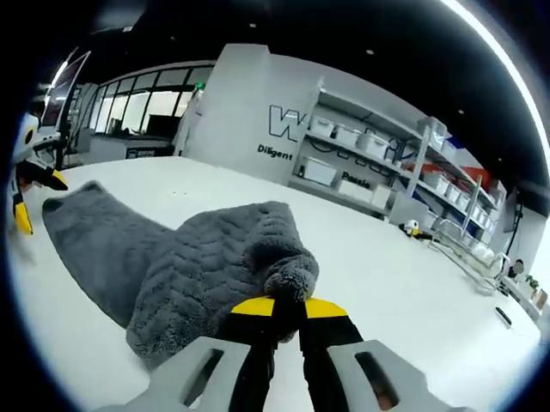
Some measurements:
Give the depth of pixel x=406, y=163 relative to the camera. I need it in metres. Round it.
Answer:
2.33 m.
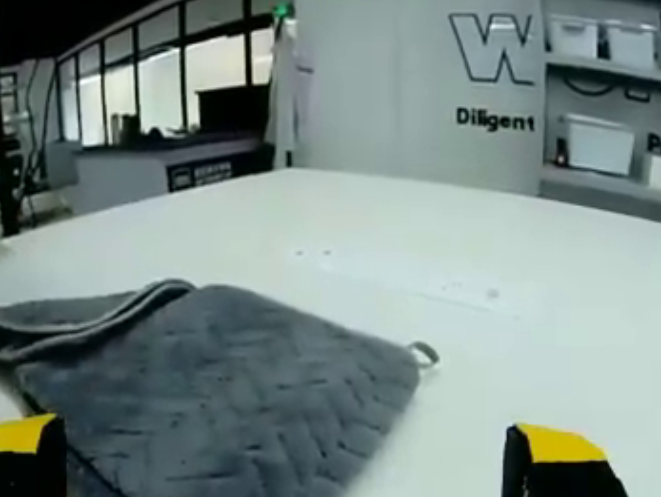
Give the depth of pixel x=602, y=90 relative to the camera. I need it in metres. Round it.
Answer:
1.88 m.
